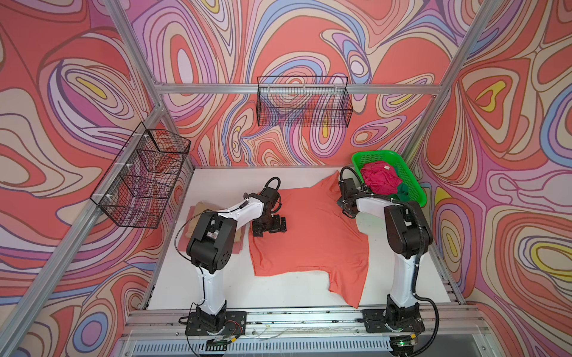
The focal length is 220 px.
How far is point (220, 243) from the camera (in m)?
0.516
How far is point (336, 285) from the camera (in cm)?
81.1
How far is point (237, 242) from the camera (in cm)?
92.2
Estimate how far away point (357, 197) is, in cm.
77.1
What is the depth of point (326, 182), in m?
1.133
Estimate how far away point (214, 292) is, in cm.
58.8
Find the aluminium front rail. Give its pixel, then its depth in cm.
(438, 321), 70.4 cm
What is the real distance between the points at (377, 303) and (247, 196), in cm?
60.9
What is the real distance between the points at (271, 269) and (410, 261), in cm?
50.0
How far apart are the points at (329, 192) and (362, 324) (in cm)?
58.0
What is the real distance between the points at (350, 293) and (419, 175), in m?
0.707
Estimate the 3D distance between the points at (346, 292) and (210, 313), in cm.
47.9
